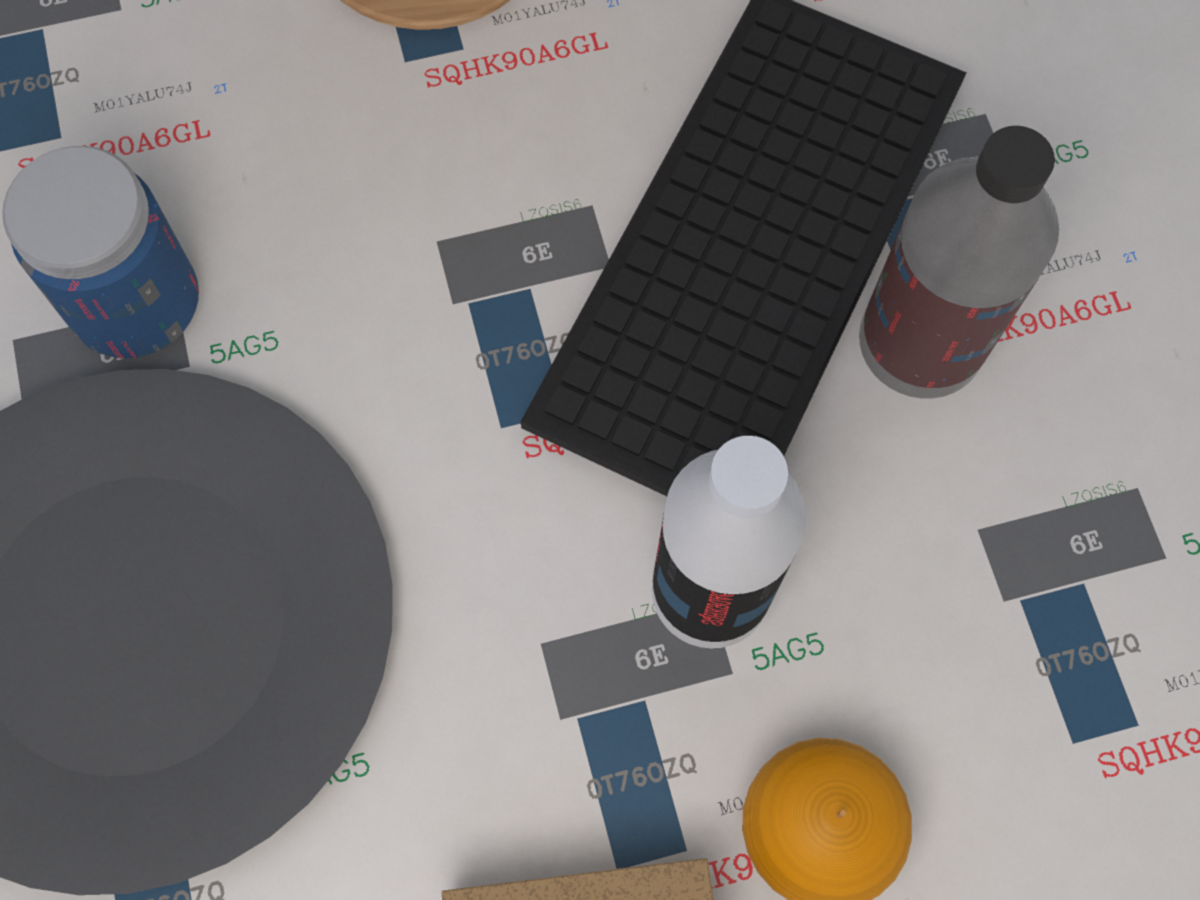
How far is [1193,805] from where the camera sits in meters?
0.729

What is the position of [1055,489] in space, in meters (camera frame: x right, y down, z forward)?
(0.237, 0.021, 0.782)

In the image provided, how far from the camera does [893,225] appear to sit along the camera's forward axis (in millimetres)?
819

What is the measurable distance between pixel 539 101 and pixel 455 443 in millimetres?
211

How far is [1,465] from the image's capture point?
2.519 feet

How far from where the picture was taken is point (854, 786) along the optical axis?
2.172 ft

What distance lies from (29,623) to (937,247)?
47.6 cm

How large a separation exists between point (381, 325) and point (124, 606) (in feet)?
0.647

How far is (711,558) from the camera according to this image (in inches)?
24.51

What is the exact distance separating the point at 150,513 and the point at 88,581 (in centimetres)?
4.5

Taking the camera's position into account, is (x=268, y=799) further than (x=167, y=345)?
No

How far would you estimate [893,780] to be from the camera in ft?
2.220

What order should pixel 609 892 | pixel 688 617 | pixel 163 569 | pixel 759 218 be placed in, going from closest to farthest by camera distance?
1. pixel 609 892
2. pixel 688 617
3. pixel 163 569
4. pixel 759 218

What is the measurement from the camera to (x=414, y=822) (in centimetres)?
72.2

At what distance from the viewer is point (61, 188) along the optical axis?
2.340 ft

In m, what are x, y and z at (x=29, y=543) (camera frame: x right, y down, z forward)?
(-0.289, 0.047, 0.762)

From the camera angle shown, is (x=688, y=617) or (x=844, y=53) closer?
(x=688, y=617)
